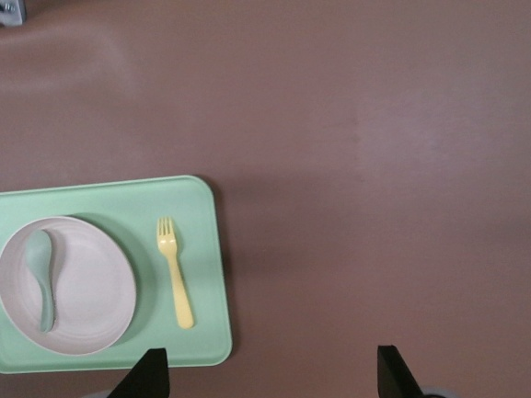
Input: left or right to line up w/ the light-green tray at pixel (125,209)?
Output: Left
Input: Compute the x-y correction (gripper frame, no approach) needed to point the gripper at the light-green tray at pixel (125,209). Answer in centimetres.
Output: 21.4 cm left, 4.1 cm up
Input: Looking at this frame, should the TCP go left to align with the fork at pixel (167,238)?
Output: Yes
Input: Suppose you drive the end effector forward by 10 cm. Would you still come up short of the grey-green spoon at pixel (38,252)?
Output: Yes
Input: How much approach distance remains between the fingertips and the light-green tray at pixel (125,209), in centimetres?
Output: About 31.8 cm
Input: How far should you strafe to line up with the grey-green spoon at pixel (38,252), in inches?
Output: 12.9 in left
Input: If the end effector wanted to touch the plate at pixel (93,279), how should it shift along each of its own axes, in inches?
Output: 10.5 in left, 2.3 in down, 12.7 in forward
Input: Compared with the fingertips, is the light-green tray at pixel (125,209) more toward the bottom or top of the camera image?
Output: Top
